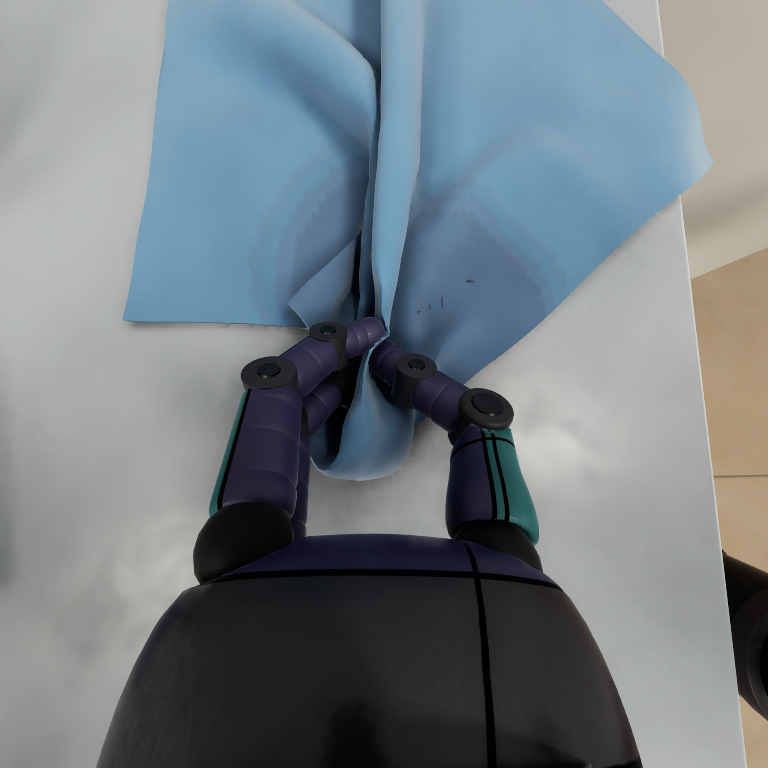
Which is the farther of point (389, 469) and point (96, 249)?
point (96, 249)

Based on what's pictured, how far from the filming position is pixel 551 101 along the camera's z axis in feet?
0.363

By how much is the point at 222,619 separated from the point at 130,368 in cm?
11.7

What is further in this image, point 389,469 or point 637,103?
point 637,103

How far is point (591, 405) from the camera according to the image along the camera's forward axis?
0.102 meters

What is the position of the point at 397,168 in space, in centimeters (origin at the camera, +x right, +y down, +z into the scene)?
(0.4, -6.5, 8.2)

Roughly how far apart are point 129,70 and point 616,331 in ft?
0.743

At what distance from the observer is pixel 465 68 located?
4.43 inches

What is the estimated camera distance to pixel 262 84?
0.111 meters

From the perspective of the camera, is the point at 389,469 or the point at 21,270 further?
the point at 21,270

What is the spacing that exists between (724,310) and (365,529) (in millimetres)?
1600

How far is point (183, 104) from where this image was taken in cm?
11.2

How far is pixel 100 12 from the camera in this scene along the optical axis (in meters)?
0.118

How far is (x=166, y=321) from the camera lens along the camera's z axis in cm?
10.4

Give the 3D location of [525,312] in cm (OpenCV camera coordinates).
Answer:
(5.4, -2.7, 10.4)

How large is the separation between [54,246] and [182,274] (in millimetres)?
55

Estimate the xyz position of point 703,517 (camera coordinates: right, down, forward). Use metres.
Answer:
(0.115, 0.048, 0.098)

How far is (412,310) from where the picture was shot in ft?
0.326

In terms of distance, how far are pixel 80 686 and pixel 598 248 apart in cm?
24.8

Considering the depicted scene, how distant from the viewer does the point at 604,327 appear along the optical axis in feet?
0.342
